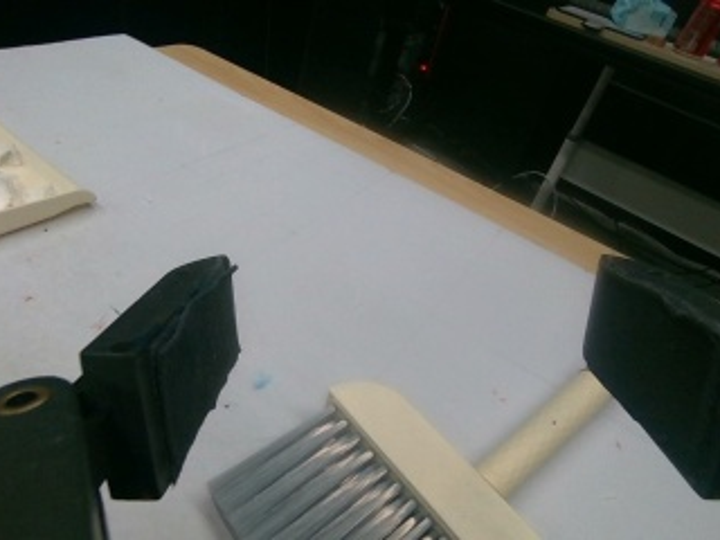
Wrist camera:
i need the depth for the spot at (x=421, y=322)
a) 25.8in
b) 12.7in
b) 12.7in
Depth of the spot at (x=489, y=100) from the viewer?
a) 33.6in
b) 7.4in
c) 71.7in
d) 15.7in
c) 71.7in
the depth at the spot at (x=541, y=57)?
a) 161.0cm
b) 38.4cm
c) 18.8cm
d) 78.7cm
a) 161.0cm
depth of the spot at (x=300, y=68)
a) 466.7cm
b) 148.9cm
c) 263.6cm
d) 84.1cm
b) 148.9cm
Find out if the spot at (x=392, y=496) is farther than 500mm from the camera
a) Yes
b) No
b) No
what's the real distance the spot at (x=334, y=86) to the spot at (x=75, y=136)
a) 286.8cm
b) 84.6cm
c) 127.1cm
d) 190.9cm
c) 127.1cm
